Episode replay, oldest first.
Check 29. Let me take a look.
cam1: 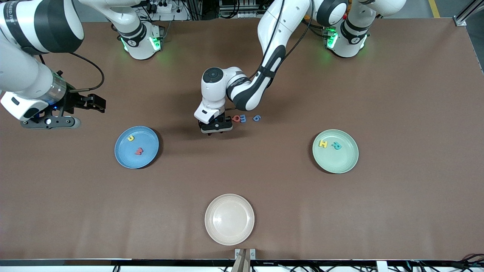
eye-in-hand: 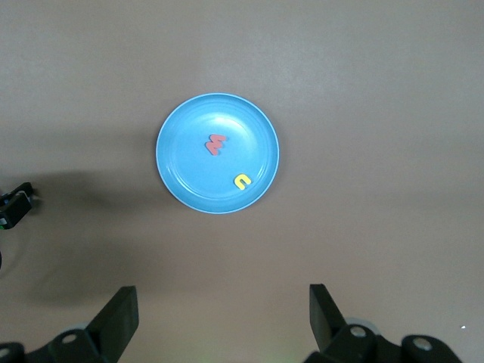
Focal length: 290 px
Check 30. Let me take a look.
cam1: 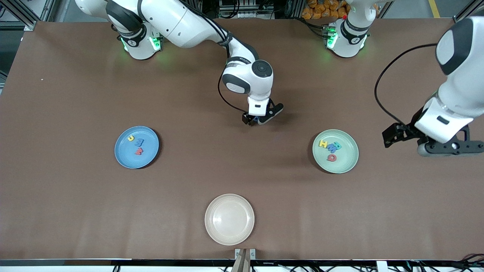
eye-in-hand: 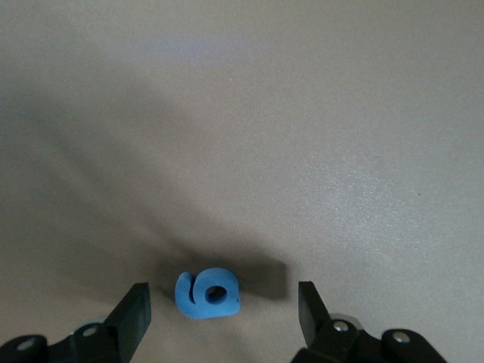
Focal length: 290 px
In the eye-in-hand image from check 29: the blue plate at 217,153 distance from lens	48.9 cm
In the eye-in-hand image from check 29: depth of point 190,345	59.9 cm
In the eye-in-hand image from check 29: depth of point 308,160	51.2 cm
